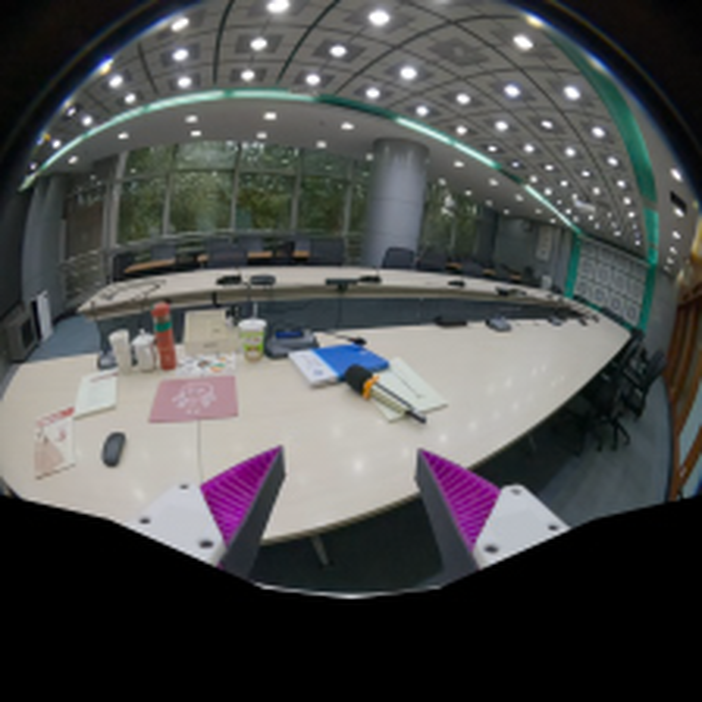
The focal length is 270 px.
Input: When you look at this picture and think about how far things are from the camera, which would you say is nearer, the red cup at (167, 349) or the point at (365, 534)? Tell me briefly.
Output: The red cup at (167, 349), it seems.
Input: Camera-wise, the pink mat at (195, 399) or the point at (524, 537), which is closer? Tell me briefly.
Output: The point at (524, 537), it seems.
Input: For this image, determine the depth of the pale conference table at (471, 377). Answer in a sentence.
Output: The depth is 957 mm.
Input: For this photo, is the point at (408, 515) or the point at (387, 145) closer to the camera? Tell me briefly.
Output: the point at (408, 515)
